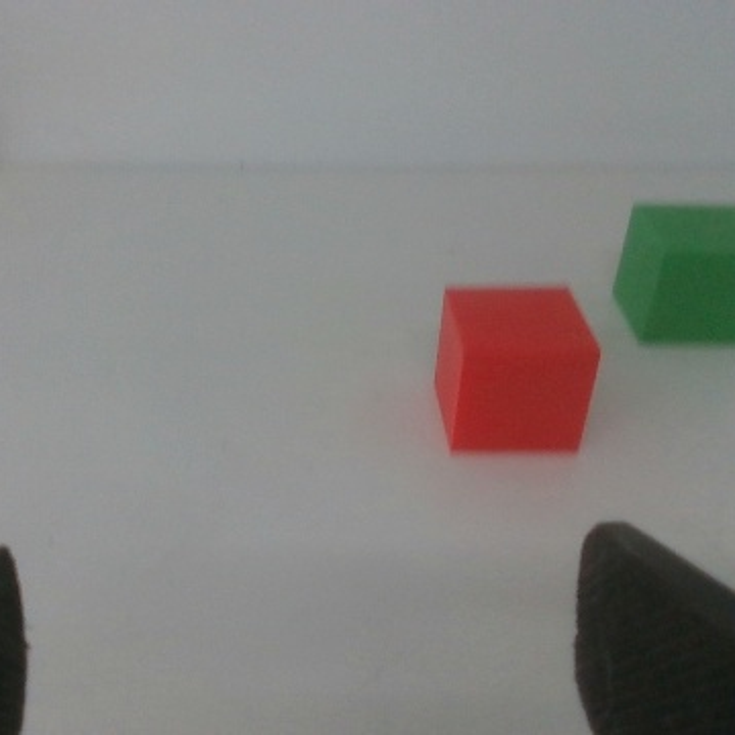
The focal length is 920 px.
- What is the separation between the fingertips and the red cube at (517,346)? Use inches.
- Approximately 9.4 inches.
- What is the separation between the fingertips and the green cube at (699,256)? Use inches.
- Approximately 13.7 inches.
